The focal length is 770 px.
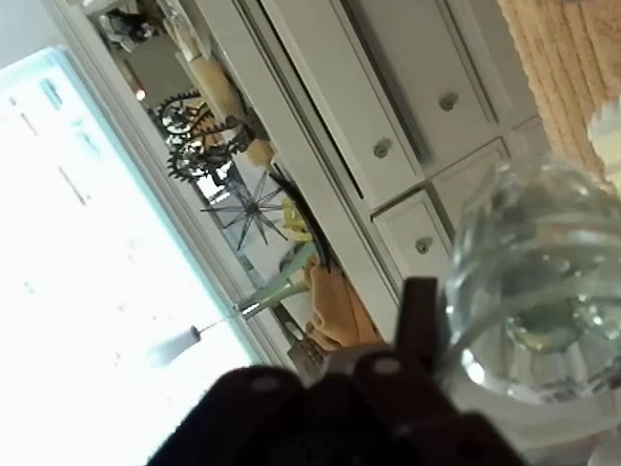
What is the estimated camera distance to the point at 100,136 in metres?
2.124

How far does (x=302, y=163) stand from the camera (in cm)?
168.5

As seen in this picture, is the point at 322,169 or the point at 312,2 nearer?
the point at 312,2

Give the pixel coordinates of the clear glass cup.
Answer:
(568, 281)

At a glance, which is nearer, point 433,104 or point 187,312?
point 433,104

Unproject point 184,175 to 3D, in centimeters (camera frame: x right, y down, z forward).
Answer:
(-30.7, -14.3, 196.4)

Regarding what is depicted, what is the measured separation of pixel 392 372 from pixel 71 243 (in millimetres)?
2179

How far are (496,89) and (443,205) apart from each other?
296mm

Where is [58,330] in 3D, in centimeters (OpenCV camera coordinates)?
(-69.3, 27.3, 224.9)

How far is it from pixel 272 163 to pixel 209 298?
60.2 cm

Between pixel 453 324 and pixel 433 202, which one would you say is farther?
pixel 433 202

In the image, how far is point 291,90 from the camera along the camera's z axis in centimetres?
163.8

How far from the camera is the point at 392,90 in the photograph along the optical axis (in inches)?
65.84

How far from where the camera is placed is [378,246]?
173.4cm

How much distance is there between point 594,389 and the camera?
0.149 meters

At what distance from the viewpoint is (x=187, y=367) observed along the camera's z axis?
91.10 inches

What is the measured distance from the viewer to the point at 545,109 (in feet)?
1.787

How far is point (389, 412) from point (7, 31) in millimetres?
2079
